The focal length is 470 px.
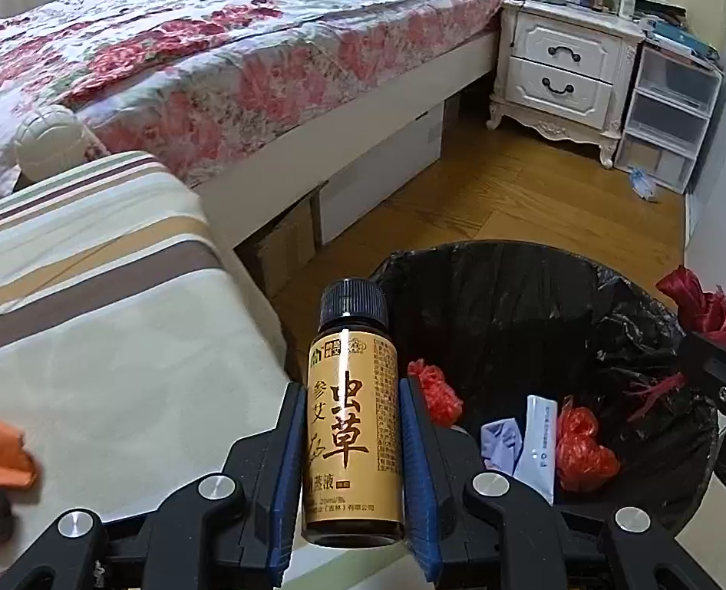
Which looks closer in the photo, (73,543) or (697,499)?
(73,543)

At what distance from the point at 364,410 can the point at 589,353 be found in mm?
307

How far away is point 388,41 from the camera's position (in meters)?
0.991

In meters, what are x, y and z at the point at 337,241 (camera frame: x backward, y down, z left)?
(-1.264, -0.144, 0.069)

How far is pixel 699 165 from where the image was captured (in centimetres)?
142.5

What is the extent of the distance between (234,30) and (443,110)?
100.6 cm

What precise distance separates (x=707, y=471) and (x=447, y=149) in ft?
5.137

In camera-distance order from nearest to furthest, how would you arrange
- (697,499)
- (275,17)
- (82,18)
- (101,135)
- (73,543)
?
(73,543), (697,499), (101,135), (275,17), (82,18)

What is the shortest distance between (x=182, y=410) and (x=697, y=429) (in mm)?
307

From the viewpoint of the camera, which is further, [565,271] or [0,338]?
[565,271]

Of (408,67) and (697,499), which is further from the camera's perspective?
(408,67)

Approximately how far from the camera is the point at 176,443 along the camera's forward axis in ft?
0.556

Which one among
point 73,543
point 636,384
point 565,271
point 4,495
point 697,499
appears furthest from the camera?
point 565,271

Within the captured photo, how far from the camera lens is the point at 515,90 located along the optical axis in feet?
5.281

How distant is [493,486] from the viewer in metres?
0.078

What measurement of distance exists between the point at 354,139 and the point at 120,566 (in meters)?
1.082

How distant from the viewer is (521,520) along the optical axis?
7.0cm

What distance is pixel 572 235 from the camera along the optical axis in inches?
51.20

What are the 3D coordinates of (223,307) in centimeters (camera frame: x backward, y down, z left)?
(-22.5, 0.6, 6.8)

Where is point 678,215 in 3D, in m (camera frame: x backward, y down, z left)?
(-1.387, -0.272, -1.122)

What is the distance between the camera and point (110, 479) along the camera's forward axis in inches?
6.10

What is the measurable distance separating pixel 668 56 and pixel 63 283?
1789 millimetres

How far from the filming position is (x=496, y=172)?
1541 millimetres
